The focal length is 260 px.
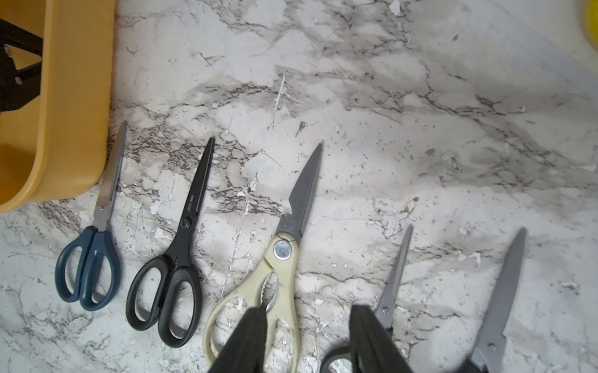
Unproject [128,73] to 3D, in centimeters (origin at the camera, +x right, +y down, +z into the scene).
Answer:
(-16.9, -10.5, 25.1)

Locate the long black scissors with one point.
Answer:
[186, 208]

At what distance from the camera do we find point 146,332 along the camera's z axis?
245mm

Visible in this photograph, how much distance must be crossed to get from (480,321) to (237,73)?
0.270m

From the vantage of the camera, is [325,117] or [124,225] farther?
[124,225]

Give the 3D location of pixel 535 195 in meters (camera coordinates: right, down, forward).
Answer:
(0.171, 0.006, 0.184)

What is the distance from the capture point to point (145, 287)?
24.6 centimetres

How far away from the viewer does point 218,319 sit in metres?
0.230

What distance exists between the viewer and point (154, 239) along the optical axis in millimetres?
244

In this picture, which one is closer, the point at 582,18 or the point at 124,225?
the point at 582,18

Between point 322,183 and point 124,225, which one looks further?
point 124,225

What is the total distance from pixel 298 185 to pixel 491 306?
0.164 meters

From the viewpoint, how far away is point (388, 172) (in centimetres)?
20.3

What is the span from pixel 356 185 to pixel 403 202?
0.126 feet

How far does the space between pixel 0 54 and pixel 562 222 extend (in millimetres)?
407

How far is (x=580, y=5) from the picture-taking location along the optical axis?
0.544ft

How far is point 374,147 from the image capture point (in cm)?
20.6

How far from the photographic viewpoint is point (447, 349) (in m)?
0.194
